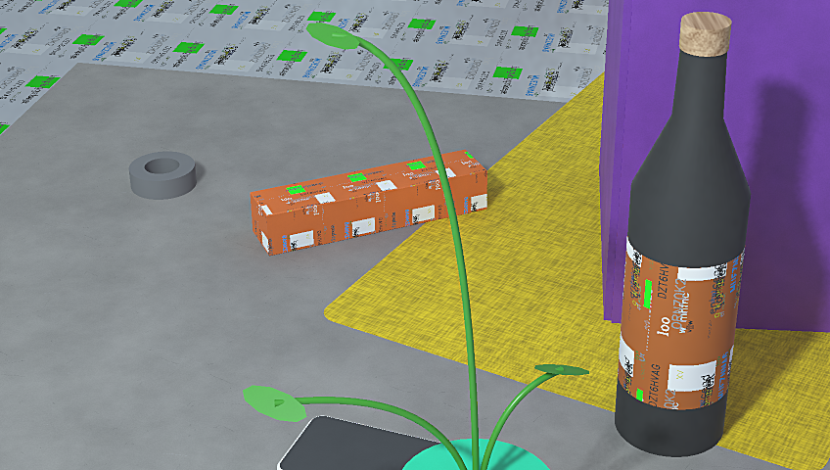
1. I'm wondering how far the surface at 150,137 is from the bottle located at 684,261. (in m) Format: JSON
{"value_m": 0.683}
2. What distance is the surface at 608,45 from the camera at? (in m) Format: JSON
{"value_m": 1.271}
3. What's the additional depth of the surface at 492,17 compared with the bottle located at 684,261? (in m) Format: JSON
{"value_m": 2.535}
